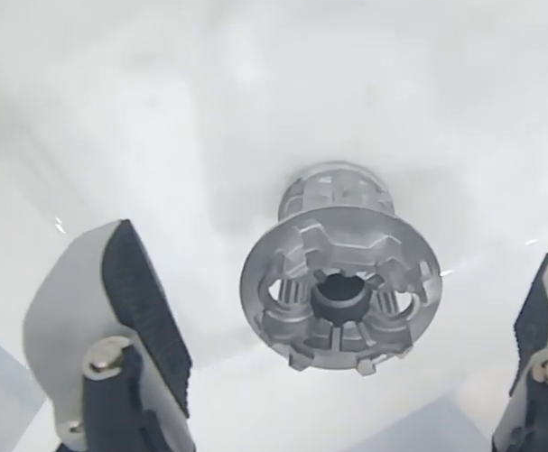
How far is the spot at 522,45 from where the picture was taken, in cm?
The depth is 13.5 centimetres.

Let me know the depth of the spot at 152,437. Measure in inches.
It's 3.0 inches away.

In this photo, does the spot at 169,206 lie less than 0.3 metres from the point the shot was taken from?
Yes

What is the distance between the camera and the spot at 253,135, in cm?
Around 15.6 centimetres.

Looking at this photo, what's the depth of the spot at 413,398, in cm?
About 21.6 centimetres from the camera.

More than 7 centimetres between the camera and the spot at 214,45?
Yes

